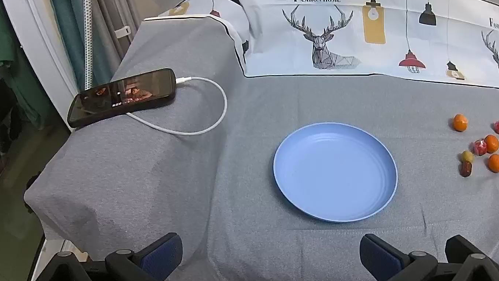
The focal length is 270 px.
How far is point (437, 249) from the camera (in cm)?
33.0
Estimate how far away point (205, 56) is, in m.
0.43
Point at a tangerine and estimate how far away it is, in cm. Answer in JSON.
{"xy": [496, 164], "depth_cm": 39.5}
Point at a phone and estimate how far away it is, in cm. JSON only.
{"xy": [153, 89], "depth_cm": 32.9}
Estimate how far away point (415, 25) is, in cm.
60.3
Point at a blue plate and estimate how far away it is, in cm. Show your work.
Position in the image: (332, 170)
Endpoints: (274, 157), (396, 187)
Apparent span = √((396 - 274)² + (187 - 157)²) = 126 px
Physical span ≈ 19.7 cm
Distance = focal length · physical span / apparent span = 270 · 19.7 / 126 = 42.2 cm
